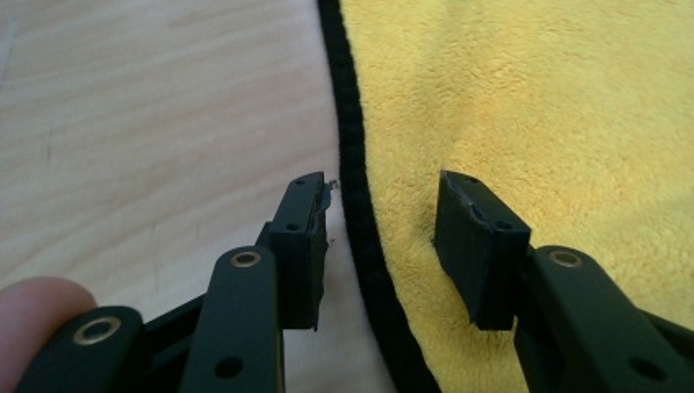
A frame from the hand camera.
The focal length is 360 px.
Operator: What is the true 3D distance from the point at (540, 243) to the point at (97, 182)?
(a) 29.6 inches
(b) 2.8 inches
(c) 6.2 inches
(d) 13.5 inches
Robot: c
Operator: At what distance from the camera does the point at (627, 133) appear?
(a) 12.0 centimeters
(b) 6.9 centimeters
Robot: a
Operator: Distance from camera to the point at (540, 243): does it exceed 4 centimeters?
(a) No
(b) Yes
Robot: b
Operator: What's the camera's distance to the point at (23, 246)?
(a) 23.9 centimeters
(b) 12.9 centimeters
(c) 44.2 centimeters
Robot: b
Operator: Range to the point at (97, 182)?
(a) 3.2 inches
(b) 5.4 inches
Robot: b
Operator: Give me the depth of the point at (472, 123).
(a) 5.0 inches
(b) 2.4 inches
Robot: a
